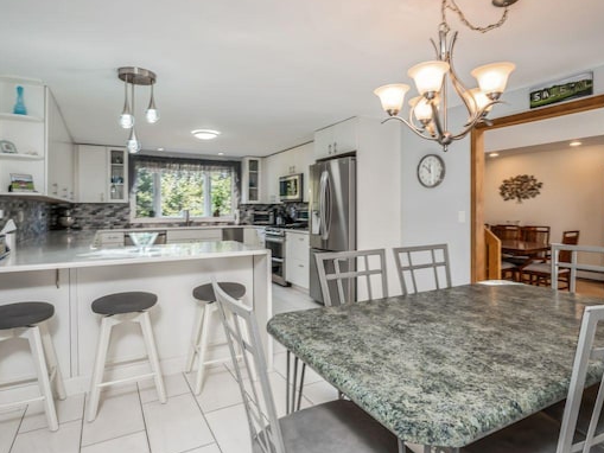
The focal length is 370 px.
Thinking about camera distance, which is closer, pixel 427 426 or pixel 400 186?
pixel 427 426

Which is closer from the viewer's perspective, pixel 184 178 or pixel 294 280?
pixel 294 280

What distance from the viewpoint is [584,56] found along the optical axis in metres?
2.44

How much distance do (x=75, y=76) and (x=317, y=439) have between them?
3.04 meters

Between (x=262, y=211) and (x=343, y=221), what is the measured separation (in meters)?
3.24

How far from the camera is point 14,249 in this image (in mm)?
2751

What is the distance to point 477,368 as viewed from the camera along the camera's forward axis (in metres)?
0.99

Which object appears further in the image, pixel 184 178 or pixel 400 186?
pixel 184 178

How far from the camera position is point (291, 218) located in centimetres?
638

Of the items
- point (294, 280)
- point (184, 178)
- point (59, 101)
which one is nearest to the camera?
point (59, 101)

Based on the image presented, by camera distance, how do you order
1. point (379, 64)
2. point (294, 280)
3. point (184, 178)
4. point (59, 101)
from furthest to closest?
point (184, 178) → point (294, 280) → point (59, 101) → point (379, 64)

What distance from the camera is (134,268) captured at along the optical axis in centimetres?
257

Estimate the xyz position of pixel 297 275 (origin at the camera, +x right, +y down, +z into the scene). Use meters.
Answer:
(-0.06, 0.72, 5.35)

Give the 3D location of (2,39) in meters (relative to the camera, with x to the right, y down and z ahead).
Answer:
(-1.78, -1.12, 2.29)

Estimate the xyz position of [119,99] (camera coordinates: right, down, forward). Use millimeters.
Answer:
(-1638, -1144, 3403)

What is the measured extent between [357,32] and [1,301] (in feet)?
8.54

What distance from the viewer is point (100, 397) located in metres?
2.32

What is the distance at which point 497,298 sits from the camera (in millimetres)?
1774

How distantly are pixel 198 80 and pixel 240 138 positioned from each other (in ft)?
7.18

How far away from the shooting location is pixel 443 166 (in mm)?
3660

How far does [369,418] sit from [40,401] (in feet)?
6.41

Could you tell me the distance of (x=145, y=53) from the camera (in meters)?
2.47

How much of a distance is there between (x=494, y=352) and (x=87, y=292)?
7.86 feet
